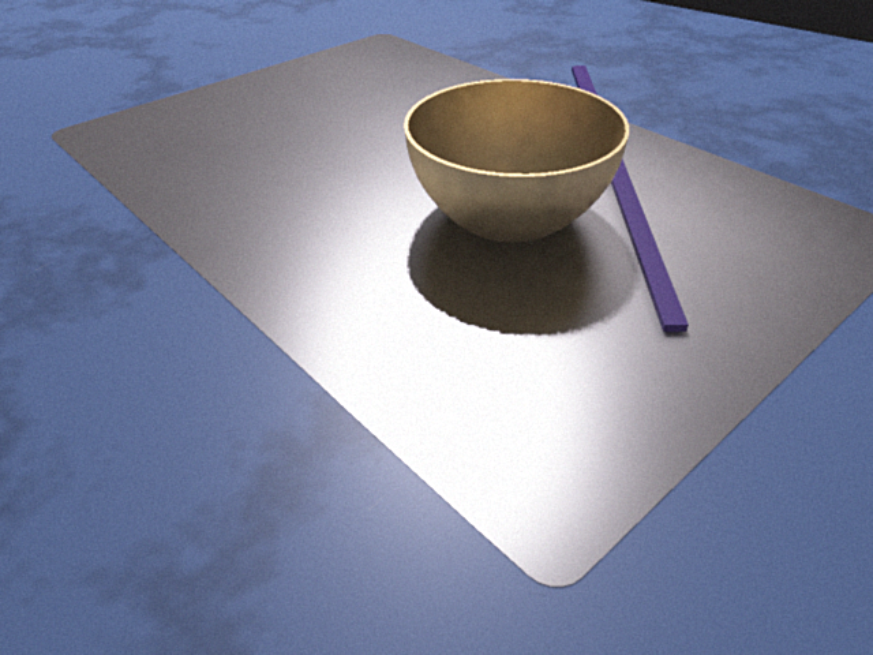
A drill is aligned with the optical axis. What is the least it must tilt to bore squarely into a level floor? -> 49°.
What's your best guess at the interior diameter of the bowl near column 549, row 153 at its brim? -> 9 centimeters.
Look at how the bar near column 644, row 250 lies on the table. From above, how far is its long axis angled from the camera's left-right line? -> 89°.
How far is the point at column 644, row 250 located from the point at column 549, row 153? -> 7 centimeters.
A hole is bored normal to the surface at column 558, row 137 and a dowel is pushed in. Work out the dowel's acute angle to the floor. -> 26°.
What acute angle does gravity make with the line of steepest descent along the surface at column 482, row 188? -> 7°.
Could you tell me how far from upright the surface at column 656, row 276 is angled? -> 89°.
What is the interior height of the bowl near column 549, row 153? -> 4 centimeters.
